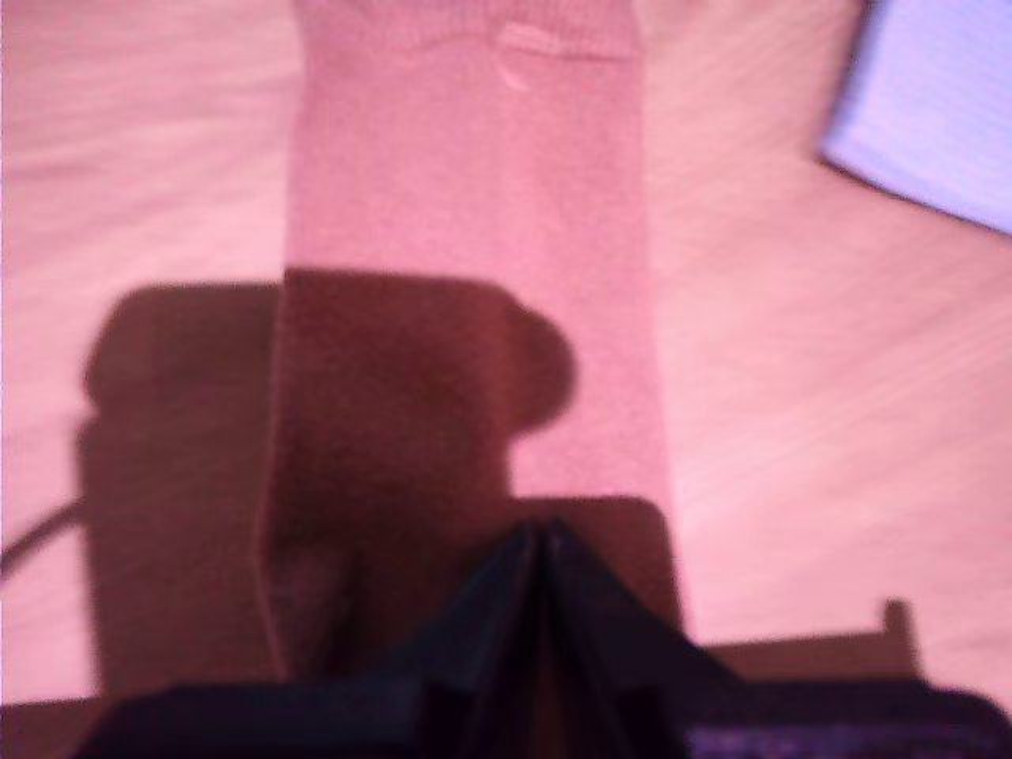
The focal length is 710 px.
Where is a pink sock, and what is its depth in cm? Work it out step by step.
Pixel: (465, 301)
Edge pixels: (278, 339), (649, 319)
Apparent size = √((649 - 278)² + (339 - 319)²) = 372 px
Physical size ≈ 7.3 cm
Depth = focal length × physical size / apparent size = 710 × 7.3 / 372 = 13.9 cm
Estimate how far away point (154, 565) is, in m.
0.12
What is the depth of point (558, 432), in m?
0.14
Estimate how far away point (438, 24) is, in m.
0.15
